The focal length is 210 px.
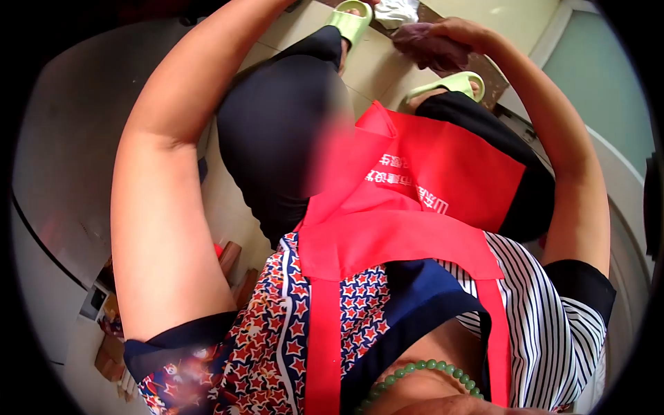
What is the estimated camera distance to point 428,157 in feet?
1.084

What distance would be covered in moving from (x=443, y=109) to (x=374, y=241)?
1.275 ft

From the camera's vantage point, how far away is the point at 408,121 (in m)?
0.379

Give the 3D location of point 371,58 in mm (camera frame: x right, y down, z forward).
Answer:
(95, -415, 484)

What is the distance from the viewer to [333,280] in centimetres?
16.5

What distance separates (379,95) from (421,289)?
0.577 meters

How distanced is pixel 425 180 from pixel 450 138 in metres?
0.086

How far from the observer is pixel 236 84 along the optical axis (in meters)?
0.177

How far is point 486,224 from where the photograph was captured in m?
0.262

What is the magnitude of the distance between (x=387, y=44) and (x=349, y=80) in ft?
0.524

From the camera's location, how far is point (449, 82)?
444 millimetres

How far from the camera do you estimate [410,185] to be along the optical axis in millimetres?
381

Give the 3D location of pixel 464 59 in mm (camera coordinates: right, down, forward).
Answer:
(213, -247, 245)

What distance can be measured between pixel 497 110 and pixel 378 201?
1.906 ft

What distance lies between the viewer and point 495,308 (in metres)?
0.124

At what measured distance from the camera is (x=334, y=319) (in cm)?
14.2

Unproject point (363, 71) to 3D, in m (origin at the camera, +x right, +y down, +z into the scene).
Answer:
(0.075, -0.386, 0.515)

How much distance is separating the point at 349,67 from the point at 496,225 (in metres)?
0.541
